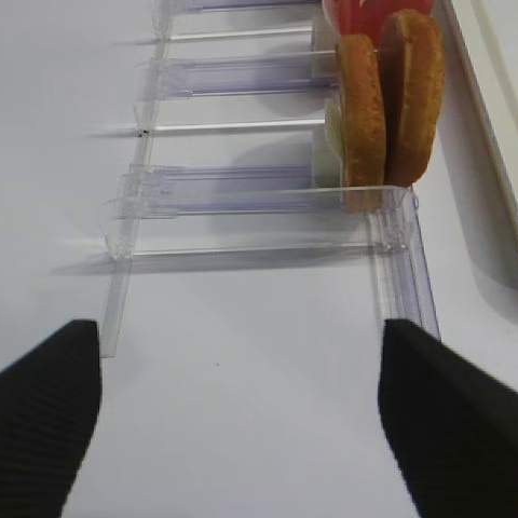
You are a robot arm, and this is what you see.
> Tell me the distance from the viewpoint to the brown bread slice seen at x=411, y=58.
about 25.5 cm
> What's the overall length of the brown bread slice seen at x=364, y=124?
about 8.1 cm
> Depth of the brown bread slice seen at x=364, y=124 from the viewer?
about 26.1 cm
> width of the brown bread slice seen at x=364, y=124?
about 2.0 cm
